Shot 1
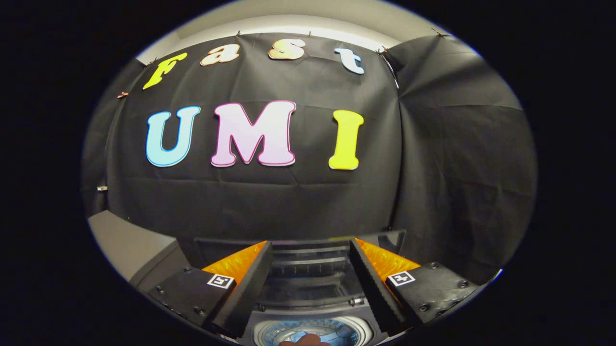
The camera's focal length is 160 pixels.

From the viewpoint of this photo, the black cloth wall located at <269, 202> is 63.4 centimeters away.
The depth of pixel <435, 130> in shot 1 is 54.5 centimeters.
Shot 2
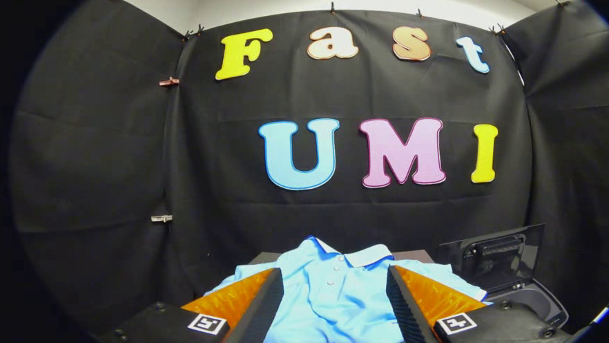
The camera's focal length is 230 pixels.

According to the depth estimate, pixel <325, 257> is 38.8 centimeters from the camera.
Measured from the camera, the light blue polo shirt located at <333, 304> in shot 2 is 25.8 centimeters away.
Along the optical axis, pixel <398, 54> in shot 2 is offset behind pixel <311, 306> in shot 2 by 57.6 centimeters.
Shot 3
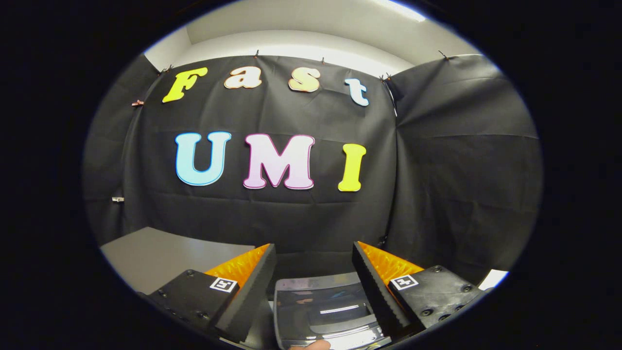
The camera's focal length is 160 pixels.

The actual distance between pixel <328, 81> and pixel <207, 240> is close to 131.3 centimeters.
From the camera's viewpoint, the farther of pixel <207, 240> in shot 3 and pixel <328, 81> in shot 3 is pixel <328, 81> in shot 3.
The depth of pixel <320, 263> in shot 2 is 37.3 centimeters.
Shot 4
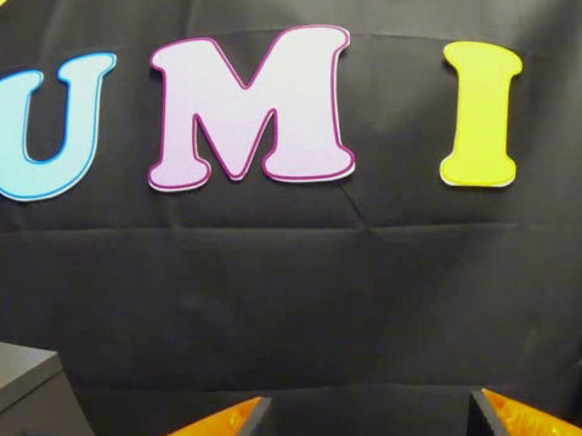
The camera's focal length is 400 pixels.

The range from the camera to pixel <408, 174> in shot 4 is 64.5 centimeters.
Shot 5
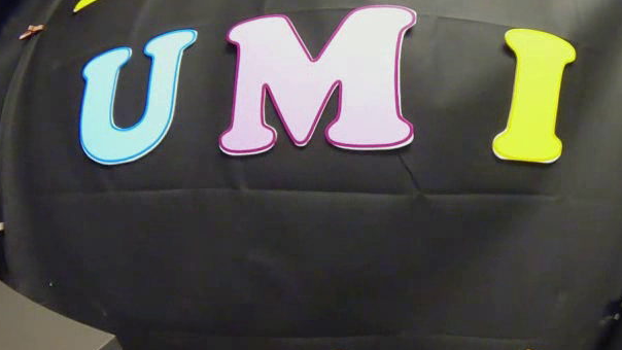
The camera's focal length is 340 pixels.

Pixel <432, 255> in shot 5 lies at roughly 56.9 centimeters from the camera.
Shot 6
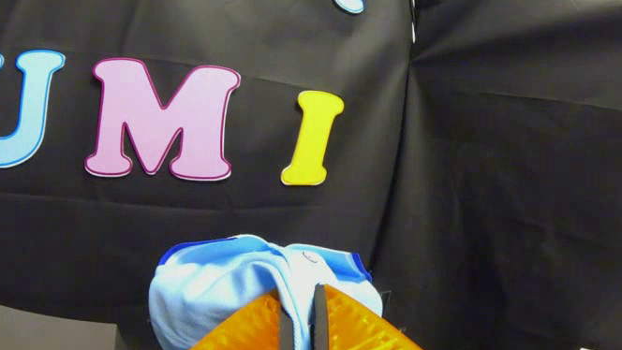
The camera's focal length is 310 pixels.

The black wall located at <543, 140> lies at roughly 63.9 centimeters from the camera.
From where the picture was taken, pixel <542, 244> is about 62.1 centimeters away.
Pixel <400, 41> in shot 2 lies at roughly 83.5 centimeters from the camera.
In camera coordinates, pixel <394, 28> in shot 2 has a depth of 83.6 centimeters.
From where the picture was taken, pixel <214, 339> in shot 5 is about 65.3 centimeters away.
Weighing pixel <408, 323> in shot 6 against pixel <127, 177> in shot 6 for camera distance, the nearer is pixel <127, 177> in shot 6.
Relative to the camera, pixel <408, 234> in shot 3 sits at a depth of 83.4 centimeters.
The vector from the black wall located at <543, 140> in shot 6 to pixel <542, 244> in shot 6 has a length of 31.5 centimeters.
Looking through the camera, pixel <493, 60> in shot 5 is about 53.2 centimeters away.
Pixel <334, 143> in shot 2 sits 86.5 centimeters from the camera.
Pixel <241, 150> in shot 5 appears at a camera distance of 61.8 centimeters.
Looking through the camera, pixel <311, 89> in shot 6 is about 82.4 centimeters away.
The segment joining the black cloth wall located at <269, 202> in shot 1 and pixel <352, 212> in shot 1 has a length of 38.9 centimeters.
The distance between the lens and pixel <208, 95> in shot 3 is 62.8 centimeters.
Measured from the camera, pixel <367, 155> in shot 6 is 96.0 centimeters away.
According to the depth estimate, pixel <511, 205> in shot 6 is 71.6 centimeters from the camera.
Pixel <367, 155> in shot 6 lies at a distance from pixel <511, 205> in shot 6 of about 47.7 centimeters.
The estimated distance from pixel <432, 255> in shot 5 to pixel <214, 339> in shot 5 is 52.0 centimeters.
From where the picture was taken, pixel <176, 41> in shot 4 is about 64.9 centimeters away.
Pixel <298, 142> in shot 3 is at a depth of 80.0 centimeters.
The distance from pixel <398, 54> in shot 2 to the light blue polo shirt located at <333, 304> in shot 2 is 107.3 centimeters.
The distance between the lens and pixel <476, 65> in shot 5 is 53.9 centimeters.
